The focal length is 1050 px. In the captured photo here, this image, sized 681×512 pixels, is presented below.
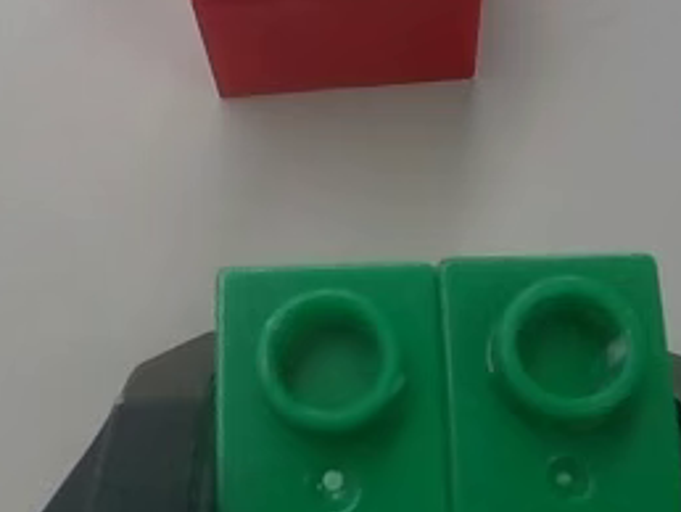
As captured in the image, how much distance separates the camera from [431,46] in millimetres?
125

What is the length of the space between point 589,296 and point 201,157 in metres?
0.07

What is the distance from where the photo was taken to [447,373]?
7.4 centimetres

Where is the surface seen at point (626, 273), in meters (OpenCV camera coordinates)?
(0.020, 0.001, 0.076)

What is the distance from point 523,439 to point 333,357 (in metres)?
0.01

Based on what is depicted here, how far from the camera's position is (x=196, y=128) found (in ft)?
0.43

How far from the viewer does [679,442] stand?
7.3 cm

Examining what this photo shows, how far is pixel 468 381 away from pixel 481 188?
5.4 centimetres

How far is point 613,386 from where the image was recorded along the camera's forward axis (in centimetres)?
7.1

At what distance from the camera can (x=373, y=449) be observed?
0.07m

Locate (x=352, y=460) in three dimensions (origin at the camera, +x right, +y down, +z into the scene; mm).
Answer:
(1, 14, 72)

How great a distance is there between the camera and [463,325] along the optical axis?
0.246 feet

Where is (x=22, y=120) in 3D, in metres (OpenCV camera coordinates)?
(-0.041, -0.018, 0.134)

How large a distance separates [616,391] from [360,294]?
0.02 m

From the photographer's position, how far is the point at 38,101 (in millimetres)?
135

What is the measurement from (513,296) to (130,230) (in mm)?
63

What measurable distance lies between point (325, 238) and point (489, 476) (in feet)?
0.19

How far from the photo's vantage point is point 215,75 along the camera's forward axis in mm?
129
